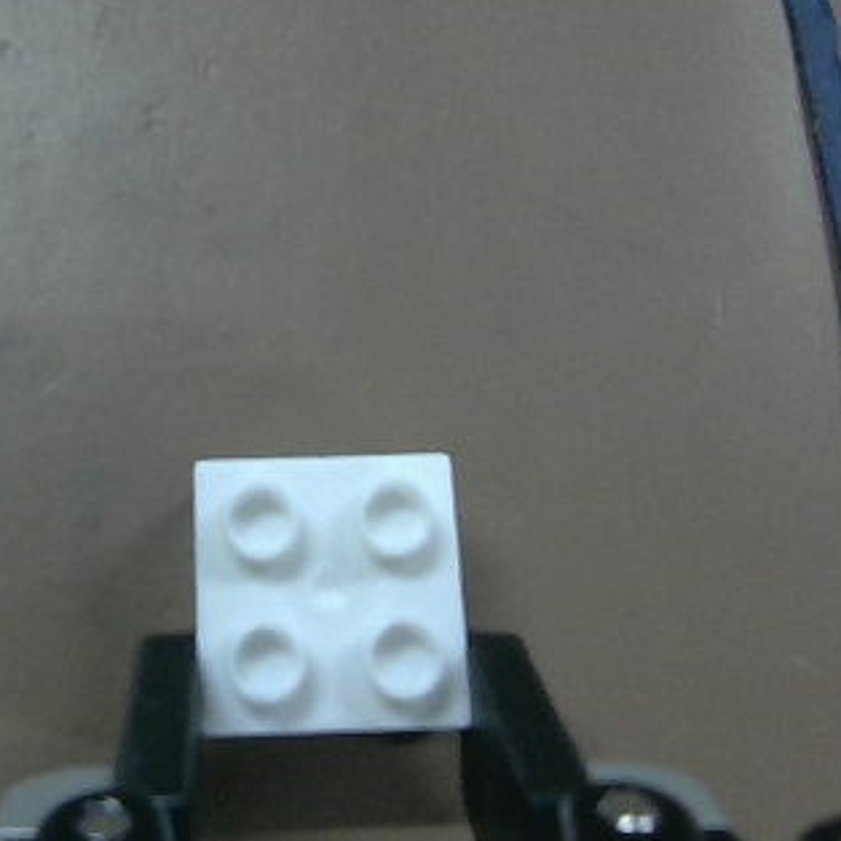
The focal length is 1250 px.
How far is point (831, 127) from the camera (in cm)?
19.3
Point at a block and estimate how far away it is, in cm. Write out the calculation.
Position in the image: (330, 598)
Edge pixels: (326, 459), (334, 732)
Size in pixels = √((334 - 326)² + (732 - 459)²) = 273 px
Actual size ≈ 3.1 cm
Distance = focal length · actual size / size in pixels = 1250 · 3.1 / 273 = 14.2 cm
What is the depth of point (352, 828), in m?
0.160
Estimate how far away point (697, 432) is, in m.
0.177
